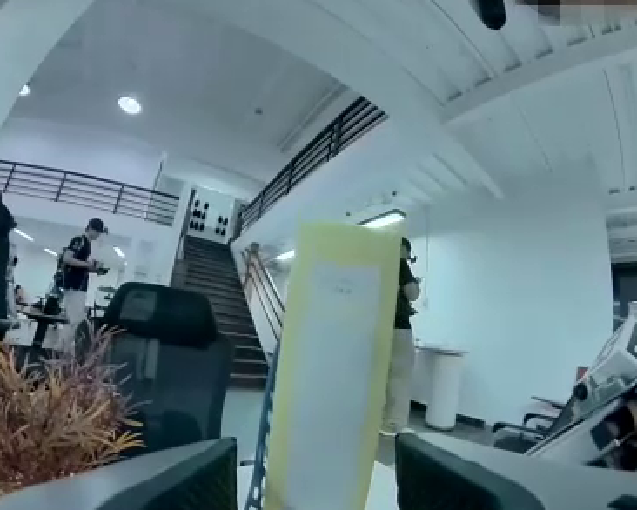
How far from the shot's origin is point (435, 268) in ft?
9.964

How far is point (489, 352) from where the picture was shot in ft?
7.264

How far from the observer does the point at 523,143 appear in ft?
6.570

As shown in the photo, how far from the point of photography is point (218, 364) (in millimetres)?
805

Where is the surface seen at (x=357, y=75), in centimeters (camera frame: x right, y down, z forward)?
(24.6, -117.0, 159.6)

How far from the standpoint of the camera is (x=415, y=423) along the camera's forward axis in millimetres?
2237

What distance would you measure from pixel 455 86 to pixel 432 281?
208.1 cm

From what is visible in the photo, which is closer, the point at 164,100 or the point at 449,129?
the point at 449,129

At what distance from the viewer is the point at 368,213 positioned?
3896 millimetres

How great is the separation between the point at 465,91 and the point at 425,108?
34.8cm

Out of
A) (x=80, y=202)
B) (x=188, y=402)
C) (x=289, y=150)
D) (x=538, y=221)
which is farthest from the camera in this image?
(x=289, y=150)

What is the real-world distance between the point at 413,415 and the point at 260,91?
6206mm

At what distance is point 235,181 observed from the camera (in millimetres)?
7092

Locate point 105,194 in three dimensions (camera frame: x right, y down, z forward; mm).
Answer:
(-4609, -1529, 4911)

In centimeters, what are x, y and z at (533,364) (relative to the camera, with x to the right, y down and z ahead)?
(196.7, 90.2, 184.3)

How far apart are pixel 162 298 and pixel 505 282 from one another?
282.7 cm

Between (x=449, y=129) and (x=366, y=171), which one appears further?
(x=366, y=171)

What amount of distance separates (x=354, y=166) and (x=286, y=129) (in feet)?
13.438

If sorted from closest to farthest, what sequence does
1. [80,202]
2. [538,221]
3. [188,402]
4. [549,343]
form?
[188,402] → [549,343] → [538,221] → [80,202]

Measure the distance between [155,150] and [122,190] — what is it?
1452 mm

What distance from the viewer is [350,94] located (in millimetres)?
4652

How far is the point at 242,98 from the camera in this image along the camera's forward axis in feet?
17.424

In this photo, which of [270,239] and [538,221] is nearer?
[538,221]
